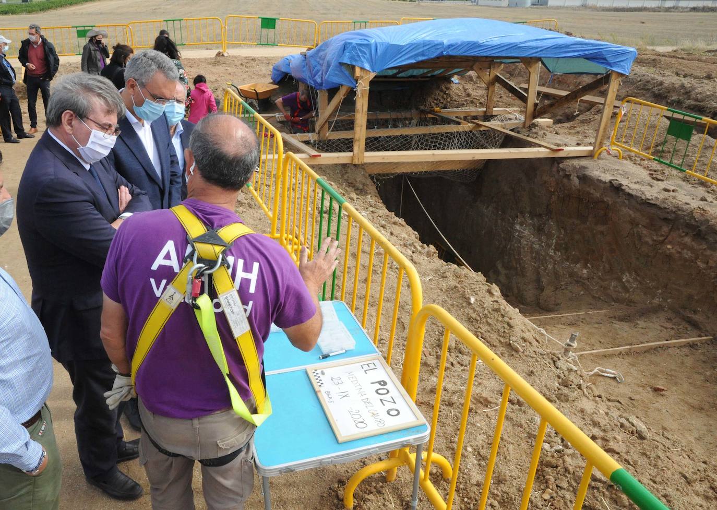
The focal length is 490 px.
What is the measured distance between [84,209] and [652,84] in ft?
44.1

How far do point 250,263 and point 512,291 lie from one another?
833 centimetres

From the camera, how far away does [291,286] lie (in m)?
1.64

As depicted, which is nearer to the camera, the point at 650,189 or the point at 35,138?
the point at 650,189

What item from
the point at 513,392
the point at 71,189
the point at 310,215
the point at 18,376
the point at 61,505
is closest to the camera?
the point at 18,376

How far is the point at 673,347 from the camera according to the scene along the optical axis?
614 centimetres

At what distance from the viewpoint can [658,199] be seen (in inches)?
281

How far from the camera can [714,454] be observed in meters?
4.48

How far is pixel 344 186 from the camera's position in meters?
7.75

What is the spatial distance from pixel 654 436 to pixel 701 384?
89.9 inches

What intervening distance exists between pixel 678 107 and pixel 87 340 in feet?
41.2

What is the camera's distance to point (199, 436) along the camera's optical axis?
172 centimetres

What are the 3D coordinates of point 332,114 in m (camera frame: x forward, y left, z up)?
(9.23, 0.49, 2.63)

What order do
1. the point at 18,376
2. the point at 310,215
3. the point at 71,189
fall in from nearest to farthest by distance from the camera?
the point at 18,376 → the point at 71,189 → the point at 310,215

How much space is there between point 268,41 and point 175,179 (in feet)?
65.4

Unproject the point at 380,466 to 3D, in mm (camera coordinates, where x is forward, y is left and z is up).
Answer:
(2641, -118, -1129)

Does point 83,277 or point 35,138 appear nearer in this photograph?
point 83,277

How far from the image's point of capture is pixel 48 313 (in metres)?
2.34

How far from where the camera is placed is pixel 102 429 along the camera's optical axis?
103 inches

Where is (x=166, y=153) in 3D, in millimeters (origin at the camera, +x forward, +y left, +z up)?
(3287, 1278, 676)

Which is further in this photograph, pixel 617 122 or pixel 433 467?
pixel 617 122

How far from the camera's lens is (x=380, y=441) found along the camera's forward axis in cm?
203

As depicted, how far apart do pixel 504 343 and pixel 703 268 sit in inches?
159
